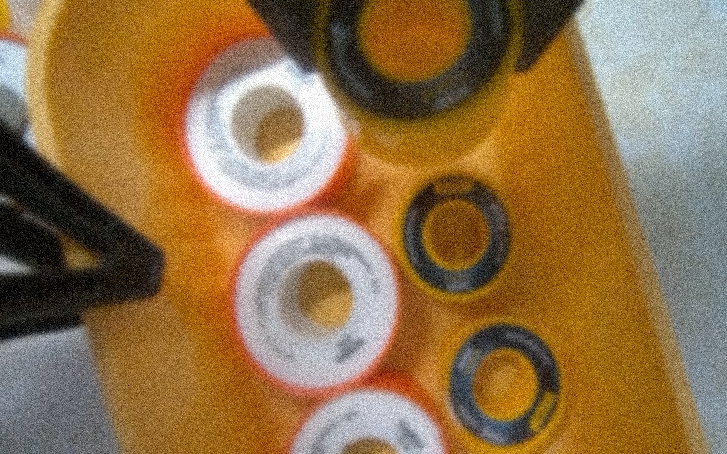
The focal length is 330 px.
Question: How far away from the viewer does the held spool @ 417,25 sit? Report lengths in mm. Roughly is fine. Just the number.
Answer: 80

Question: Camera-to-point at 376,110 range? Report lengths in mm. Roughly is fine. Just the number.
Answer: 75

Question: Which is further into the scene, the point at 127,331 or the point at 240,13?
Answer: point at 240,13

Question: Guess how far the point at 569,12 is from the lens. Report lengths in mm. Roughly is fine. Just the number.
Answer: 63

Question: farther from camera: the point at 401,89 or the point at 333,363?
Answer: point at 333,363

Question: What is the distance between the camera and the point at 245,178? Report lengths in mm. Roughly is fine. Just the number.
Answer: 146

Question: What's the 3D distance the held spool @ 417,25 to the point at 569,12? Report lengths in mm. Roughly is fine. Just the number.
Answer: 34

